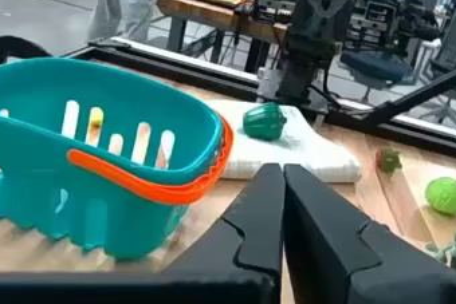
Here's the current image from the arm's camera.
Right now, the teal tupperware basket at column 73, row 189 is 24 cm from the gripper tips.
